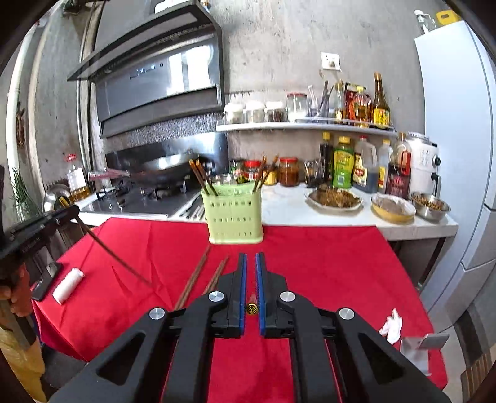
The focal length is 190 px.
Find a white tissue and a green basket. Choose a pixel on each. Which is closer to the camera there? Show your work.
White tissue: at (391, 328), depth ≈ 18.9 cm
Green basket: at (233, 214), depth ≈ 45.0 cm
Comparison: 18.9 < 45.0
Closer: white tissue
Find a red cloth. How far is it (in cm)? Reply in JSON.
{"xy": [338, 267], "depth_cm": 36.7}
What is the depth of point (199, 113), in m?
0.85
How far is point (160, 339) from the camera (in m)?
0.05
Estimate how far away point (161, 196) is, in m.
0.79
